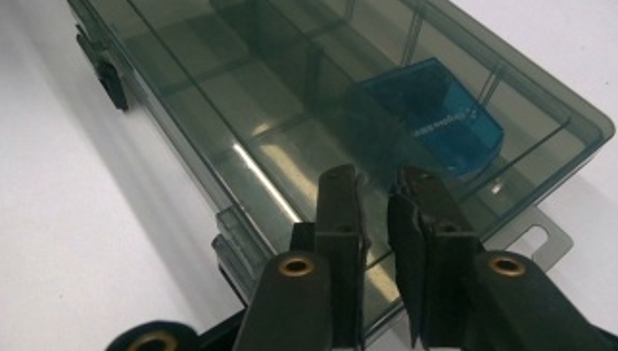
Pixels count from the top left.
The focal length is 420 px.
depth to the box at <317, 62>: 176 mm
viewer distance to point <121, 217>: 167 mm
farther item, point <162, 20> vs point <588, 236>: Point <162, 20>
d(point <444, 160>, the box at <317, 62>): 66 mm
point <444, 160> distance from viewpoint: 163 mm
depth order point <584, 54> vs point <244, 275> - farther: Point <584, 54>
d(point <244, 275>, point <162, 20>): 175 mm
